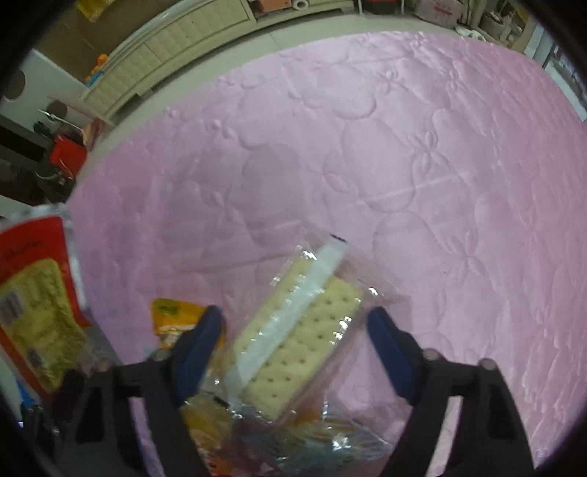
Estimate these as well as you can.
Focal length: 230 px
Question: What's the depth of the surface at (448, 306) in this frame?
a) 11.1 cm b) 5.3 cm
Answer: a

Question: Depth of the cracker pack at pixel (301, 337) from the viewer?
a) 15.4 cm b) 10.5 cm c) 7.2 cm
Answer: b

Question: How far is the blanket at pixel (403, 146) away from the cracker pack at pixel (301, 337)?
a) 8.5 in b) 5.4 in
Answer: b

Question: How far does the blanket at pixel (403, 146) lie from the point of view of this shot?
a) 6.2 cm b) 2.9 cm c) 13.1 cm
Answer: c

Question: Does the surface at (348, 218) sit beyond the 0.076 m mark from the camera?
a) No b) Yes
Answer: b

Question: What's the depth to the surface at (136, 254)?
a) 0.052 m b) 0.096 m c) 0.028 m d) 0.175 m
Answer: d

